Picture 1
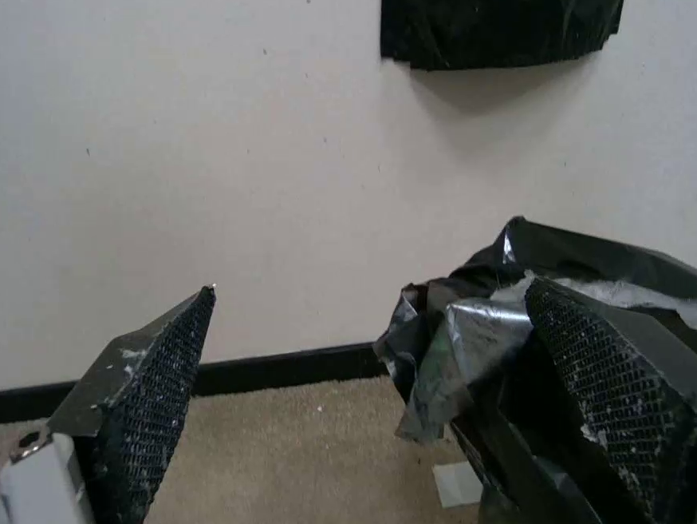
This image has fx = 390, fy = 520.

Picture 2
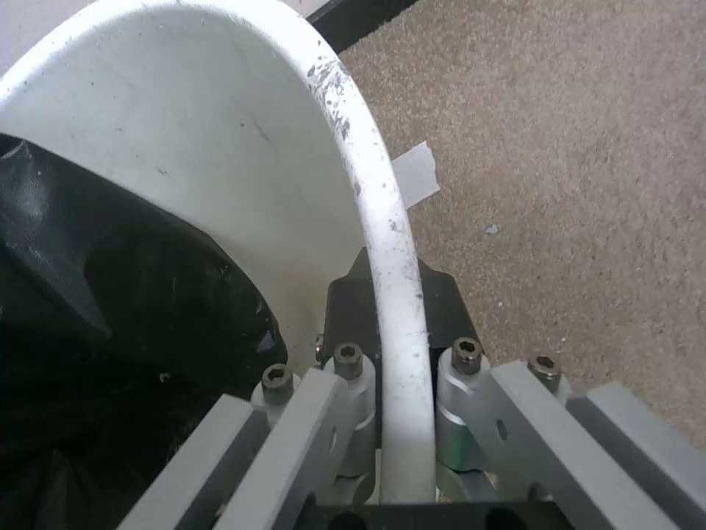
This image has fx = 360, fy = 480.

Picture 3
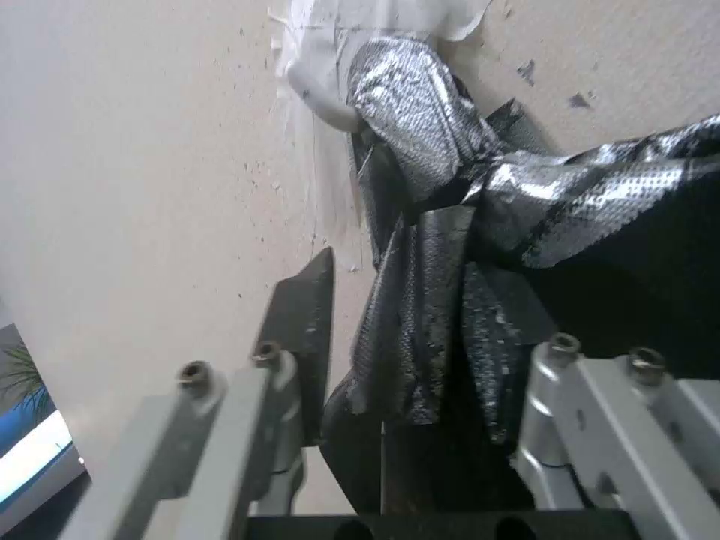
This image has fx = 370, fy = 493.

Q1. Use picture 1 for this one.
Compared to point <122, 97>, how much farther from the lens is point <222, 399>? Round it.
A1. My estimate is 18 centimeters.

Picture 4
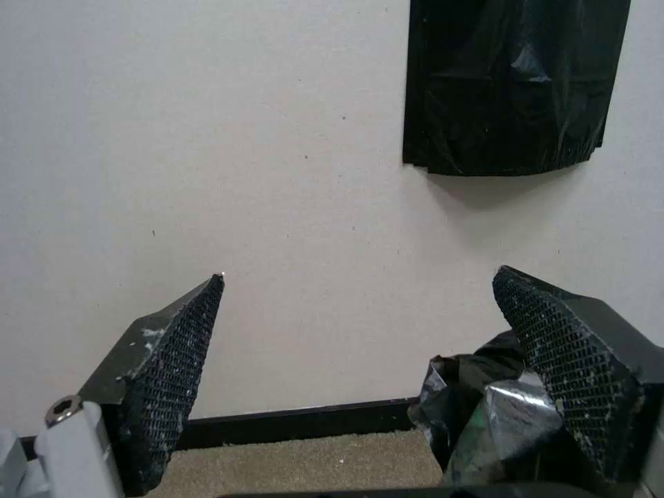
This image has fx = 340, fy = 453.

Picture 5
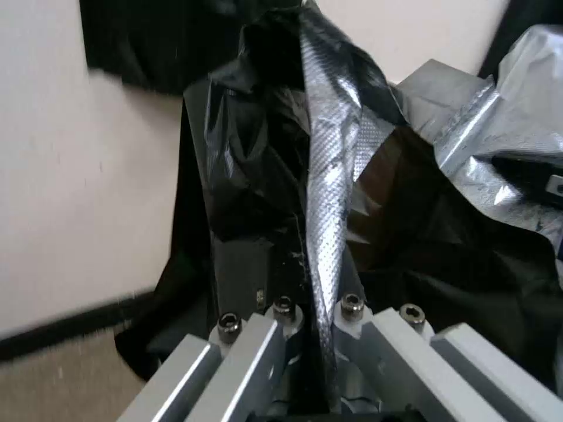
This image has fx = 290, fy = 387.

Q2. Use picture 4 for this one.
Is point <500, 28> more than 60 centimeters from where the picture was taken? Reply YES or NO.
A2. NO.

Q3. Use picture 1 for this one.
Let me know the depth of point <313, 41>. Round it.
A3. It's roughly 50 centimeters from the lens.

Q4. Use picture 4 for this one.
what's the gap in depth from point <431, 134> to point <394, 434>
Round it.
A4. Approximately 17 centimeters.

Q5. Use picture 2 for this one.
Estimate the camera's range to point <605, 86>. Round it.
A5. Around 32 centimeters.

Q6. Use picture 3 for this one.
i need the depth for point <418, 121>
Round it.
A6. Approximately 12 centimeters.

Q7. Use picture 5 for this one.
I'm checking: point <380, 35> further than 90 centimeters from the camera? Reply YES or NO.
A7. NO.

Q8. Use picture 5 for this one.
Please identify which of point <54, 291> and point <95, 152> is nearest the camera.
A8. Pretty sure it's point <95, 152>.

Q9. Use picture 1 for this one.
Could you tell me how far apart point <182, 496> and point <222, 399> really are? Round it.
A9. Just about 15 centimeters.

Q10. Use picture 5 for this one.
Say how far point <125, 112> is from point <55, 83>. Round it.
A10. Roughly 8 centimeters.

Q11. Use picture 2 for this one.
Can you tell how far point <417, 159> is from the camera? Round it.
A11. Somewhere near 37 centimeters.

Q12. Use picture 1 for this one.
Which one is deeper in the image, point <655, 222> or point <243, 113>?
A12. Point <655, 222> is more distant.

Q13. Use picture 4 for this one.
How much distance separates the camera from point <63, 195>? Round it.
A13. That's 53 centimeters.

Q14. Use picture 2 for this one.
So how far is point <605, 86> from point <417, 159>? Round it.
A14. roughly 18 centimeters

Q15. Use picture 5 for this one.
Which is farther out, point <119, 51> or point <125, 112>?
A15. My answer is point <125, 112>.

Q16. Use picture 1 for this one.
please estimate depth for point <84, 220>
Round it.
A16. Maybe 56 centimeters.

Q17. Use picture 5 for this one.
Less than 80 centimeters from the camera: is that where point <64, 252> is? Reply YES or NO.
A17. YES.

